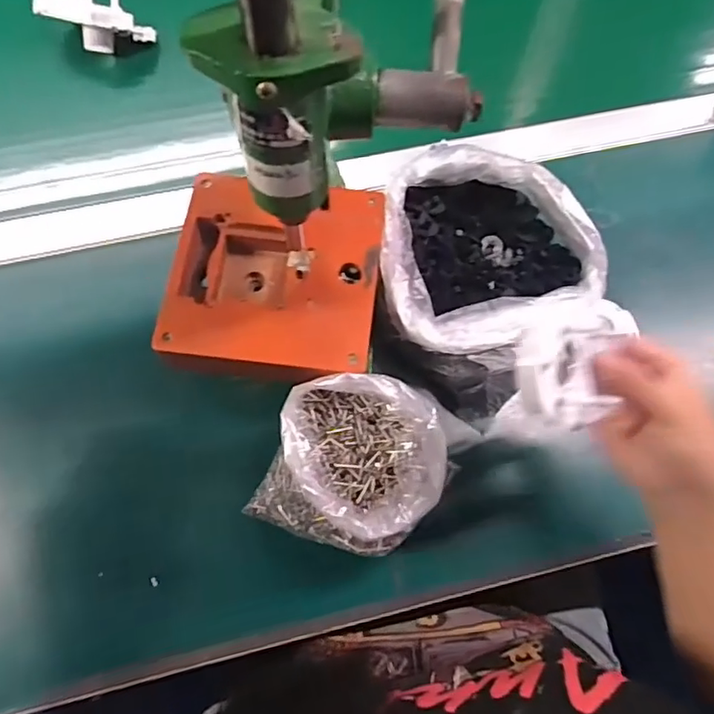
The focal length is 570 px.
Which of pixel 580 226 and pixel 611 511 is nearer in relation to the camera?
pixel 611 511

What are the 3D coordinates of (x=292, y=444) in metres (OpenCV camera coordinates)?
(-0.043, 0.058, 0.371)

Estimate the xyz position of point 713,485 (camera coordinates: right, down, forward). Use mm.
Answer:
(200, 72, 317)

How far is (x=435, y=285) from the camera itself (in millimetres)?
474

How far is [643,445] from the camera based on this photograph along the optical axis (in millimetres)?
334

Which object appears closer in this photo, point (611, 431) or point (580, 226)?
point (611, 431)

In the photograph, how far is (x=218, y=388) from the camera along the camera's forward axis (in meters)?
0.449

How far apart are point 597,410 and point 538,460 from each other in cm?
15.8

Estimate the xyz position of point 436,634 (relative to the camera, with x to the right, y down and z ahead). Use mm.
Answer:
(58, 202, 411)

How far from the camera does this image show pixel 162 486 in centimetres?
42.5

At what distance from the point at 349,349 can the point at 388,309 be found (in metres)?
0.058

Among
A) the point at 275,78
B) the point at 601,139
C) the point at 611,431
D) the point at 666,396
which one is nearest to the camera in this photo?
the point at 275,78

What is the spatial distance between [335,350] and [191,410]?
0.130m

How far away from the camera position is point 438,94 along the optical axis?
0.278 meters

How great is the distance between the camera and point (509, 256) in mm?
498

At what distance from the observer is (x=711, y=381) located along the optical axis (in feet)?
1.540

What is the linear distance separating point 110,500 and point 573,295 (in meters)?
0.391

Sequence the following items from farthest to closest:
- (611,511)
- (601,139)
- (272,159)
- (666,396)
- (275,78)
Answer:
1. (601,139)
2. (611,511)
3. (666,396)
4. (272,159)
5. (275,78)

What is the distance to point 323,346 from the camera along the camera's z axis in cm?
40.0

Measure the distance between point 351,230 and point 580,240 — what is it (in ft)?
0.642

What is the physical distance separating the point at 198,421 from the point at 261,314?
10.1cm

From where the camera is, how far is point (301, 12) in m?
0.238

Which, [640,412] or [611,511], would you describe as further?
[611,511]
